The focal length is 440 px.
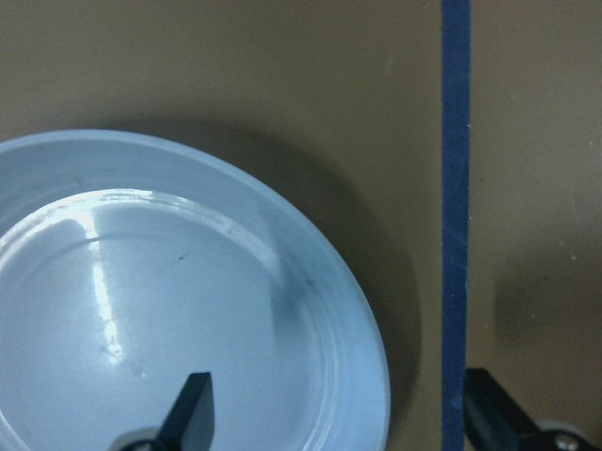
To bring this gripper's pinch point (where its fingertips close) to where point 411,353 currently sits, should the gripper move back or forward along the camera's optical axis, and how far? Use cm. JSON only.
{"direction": "forward", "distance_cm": 1.9}

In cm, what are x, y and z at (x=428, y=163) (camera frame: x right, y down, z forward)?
(4.6, -2.3, 16.0)

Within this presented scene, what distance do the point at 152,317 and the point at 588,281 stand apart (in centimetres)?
17.1

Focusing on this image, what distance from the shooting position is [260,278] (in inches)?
6.63

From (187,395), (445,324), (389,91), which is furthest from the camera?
(445,324)

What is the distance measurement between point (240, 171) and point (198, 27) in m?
0.052

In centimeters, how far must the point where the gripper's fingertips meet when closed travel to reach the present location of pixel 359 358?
1.3

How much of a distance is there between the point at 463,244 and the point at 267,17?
0.109 meters

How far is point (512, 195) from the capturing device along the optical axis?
0.162 meters

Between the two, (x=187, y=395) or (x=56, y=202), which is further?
(x=56, y=202)

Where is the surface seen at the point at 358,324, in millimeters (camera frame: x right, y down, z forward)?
(21, 37, 162)

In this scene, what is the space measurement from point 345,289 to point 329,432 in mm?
63

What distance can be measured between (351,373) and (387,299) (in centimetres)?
3.2

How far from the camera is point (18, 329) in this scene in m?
0.175

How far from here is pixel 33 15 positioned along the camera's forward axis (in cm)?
15.2

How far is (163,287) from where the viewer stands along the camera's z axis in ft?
0.560

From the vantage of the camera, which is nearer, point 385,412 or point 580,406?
point 385,412

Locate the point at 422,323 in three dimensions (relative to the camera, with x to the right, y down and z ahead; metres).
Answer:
(0.048, 0.039, 0.175)

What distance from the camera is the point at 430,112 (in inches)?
6.13

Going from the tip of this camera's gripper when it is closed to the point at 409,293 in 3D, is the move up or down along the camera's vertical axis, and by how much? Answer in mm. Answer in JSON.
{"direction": "up", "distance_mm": 31}

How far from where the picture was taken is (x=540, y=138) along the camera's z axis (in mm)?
157

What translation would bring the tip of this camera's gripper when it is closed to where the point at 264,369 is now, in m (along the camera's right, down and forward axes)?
(-0.027, 0.001, 0.018)

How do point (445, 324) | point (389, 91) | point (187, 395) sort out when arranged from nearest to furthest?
1. point (187, 395)
2. point (389, 91)
3. point (445, 324)

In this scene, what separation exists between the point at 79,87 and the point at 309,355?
0.133 meters

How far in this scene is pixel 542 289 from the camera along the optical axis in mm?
170

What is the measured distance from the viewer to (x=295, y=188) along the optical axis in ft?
0.537

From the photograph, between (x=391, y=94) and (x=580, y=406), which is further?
(x=580, y=406)
